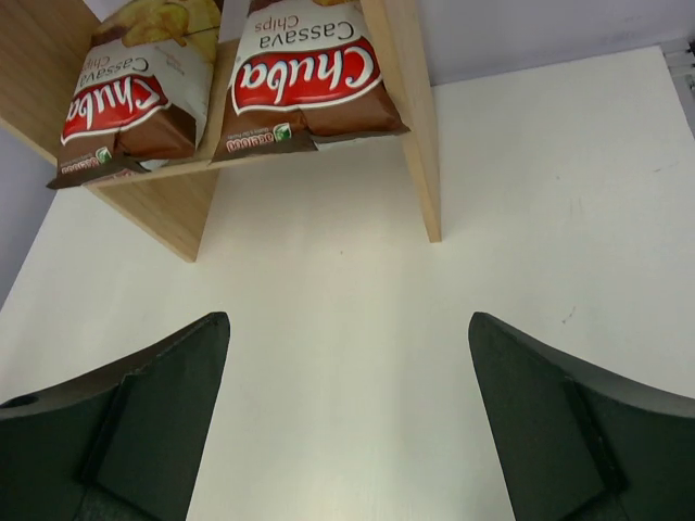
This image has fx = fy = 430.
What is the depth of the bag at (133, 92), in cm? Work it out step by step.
Real span: about 13.1 cm
Edge pixels: (78, 79), (206, 111)
Span in the image = sqrt((206 - 78)^2 + (111 - 79)^2) = 132 px
Depth = focal length * real span / span in the image = 430 * 13.1 / 132 = 42.7 cm
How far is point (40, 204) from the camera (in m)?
0.893
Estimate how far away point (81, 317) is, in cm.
69.6
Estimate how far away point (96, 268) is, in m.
0.740
